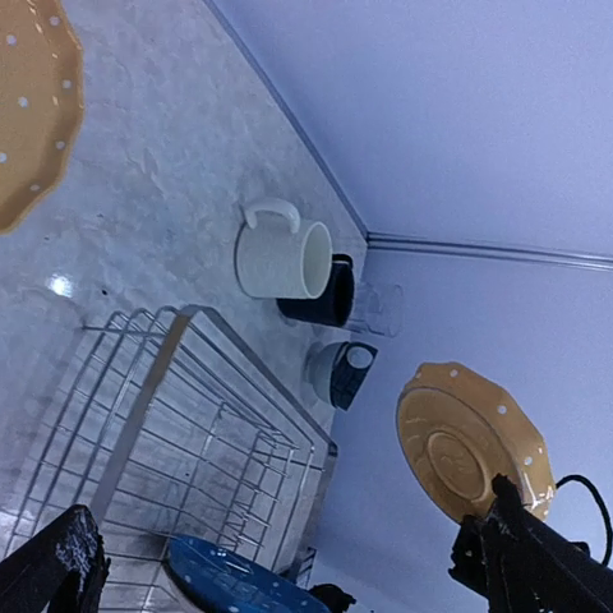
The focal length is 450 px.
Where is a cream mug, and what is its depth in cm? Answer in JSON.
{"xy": [286, 252], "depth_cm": 49.4}
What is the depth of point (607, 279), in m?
0.82
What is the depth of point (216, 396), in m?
0.52
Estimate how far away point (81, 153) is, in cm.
31.1
